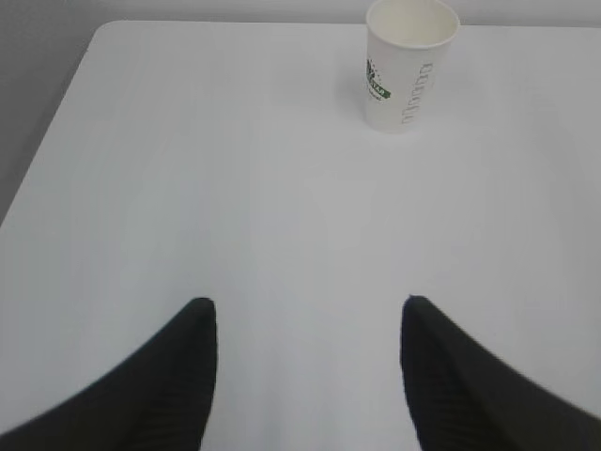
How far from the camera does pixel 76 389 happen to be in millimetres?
333

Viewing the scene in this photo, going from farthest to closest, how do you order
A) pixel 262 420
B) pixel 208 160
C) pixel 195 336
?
pixel 208 160 → pixel 262 420 → pixel 195 336

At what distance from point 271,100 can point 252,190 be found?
136mm

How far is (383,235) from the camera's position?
0.42 meters

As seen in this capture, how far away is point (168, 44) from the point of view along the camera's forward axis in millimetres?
595

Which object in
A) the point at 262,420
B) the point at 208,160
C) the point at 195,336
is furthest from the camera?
the point at 208,160

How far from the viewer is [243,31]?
2.011 ft

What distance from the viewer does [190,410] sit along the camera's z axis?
0.305ft

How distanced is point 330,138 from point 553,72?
0.29 metres

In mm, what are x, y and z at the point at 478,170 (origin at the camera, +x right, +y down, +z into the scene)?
(179, -40, 467)

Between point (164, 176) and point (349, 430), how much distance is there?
286 millimetres

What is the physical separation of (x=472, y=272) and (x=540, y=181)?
13.7 cm

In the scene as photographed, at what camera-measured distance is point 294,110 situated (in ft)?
1.71

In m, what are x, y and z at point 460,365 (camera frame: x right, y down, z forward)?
(0.029, 0.028, 0.083)

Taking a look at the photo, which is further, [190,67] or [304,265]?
[190,67]

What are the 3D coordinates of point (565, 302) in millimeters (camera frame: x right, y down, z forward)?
(214, 74, 376)

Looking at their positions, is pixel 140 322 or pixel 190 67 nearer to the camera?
pixel 140 322

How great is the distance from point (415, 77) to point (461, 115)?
0.374 ft

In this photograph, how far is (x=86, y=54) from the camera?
581 millimetres

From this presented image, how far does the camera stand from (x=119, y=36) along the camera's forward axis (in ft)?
1.98

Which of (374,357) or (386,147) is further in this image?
(386,147)

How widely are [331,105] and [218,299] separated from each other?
26.4cm

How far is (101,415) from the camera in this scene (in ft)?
0.23
